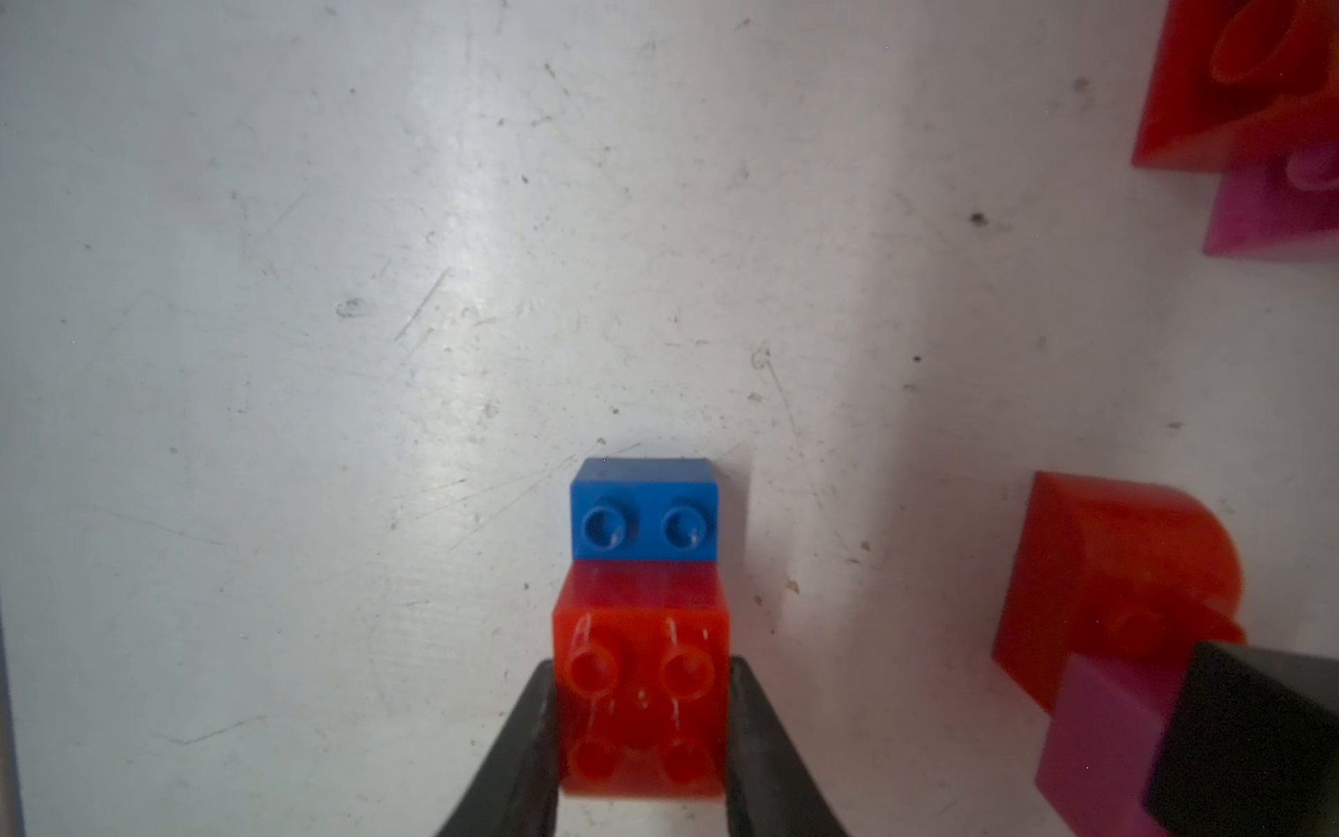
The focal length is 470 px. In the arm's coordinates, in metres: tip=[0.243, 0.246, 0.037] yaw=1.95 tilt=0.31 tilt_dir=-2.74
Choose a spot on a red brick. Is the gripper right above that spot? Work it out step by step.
Red brick: at (641, 696)
Where the gripper would land: (651, 685)
Gap right in the image ≈ -0.002 m
Gap up in the image ≈ 0.005 m (measured parallel to the ground, though from here the point appears below the landing spot)
Image right, in the arm's axes = (cos(yaw), sin(yaw)) = (cos(1.95), sin(1.95)) = (-0.370, 0.929)
Image up, in the arm's axes = (-sin(yaw), cos(yaw)) = (-0.929, -0.370)
Move = gap right × image right + gap up × image up = -0.002 × (-0.370, 0.929) + 0.005 × (-0.929, -0.370) = (-0.004, -0.004) m
Goal = tip + move = (0.243, 0.246) + (-0.004, -0.004) = (0.239, 0.242) m
Distance to move = √((-0.004)² + (-0.004)²) = 0.006 m
Lined up (within 0.02 m)? 0.006 < 0.02, so yes
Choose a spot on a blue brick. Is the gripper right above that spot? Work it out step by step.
Blue brick: at (645, 514)
Where the gripper would land: (651, 685)
Gap right in the image ≈ -0.002 m
Gap up in the image ≈ 0.030 m
Image right, in the arm's axes = (cos(yaw), sin(yaw)) = (cos(1.95), sin(1.95)) = (-0.370, 0.929)
Image up, in the arm's axes = (-sin(yaw), cos(yaw)) = (-0.929, -0.370)
Move = gap right × image right + gap up × image up = -0.002 × (-0.370, 0.929) + 0.030 × (-0.929, -0.370) = (-0.027, -0.013) m
Goal = tip + move = (0.243, 0.246) + (-0.027, -0.013) = (0.216, 0.233) m
Distance to move = √((-0.027)² + (-0.013)²) = 0.030 m
Lined up (within 0.02 m)? 0.030 ≥ 0.02, so no
